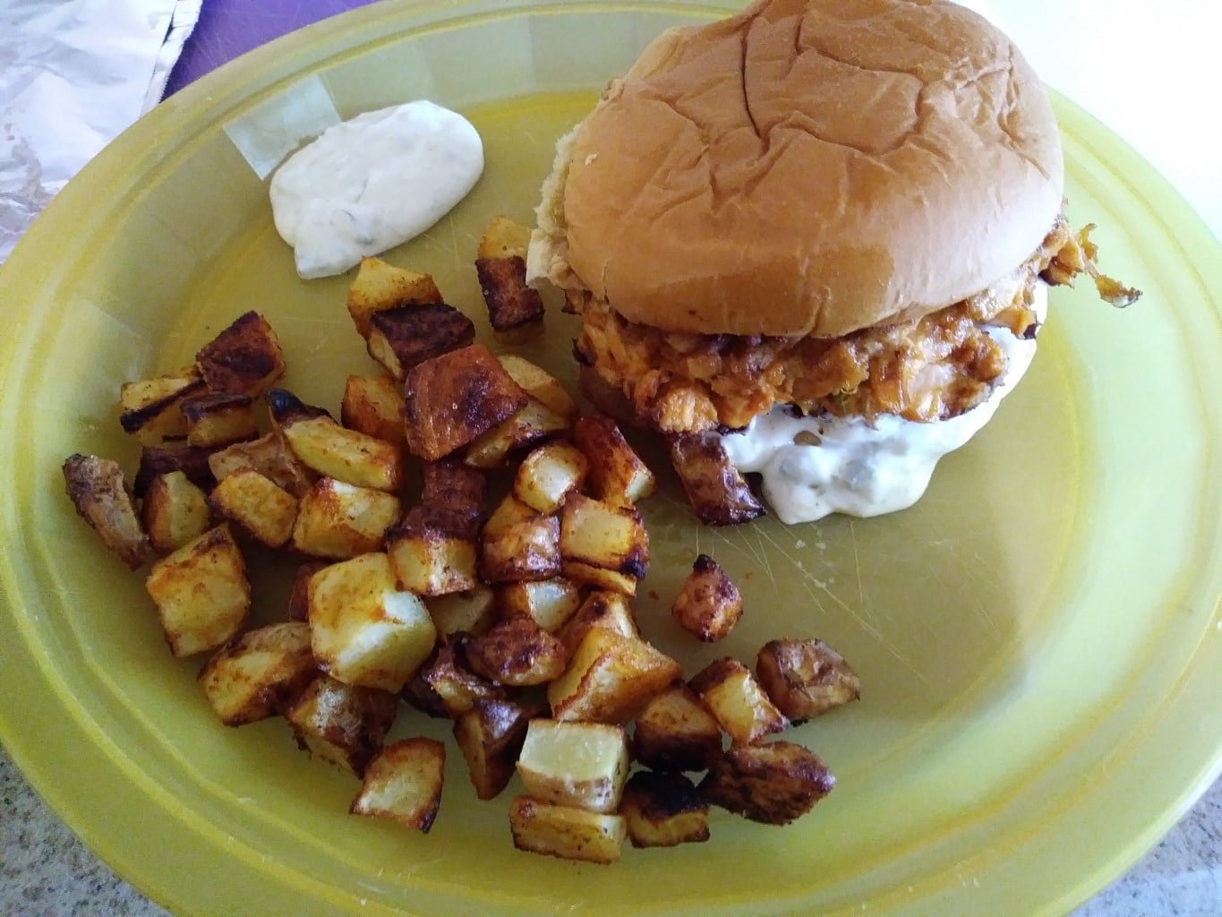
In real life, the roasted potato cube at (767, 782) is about 0.9 inches long.
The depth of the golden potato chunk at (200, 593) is 9.9 inches.
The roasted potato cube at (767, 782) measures 0.5 inches across.
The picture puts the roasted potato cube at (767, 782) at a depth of 8.8 inches.
